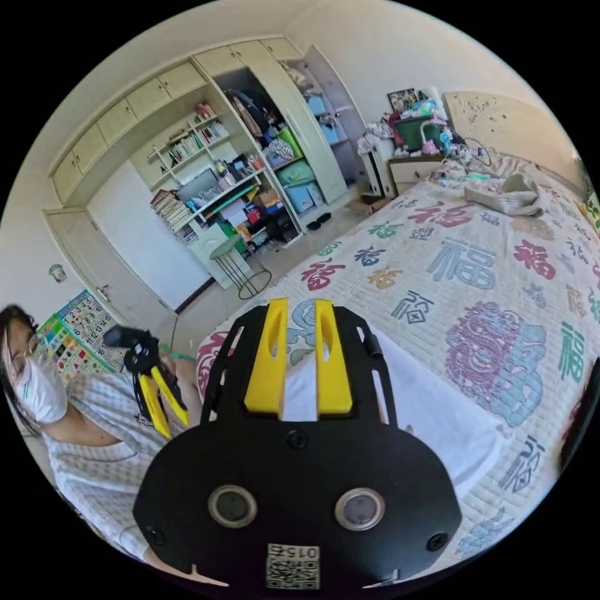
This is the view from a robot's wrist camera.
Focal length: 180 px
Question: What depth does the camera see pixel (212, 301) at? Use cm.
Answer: Roughly 218.2 cm from the viewpoint.

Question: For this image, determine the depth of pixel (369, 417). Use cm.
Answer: Pixel (369, 417) sits about 5.3 cm away.

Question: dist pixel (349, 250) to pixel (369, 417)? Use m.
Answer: Around 0.546 m, point to point.

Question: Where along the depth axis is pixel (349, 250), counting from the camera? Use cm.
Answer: Somewhere near 53.8 cm.

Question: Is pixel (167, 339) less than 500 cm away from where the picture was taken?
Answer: Yep

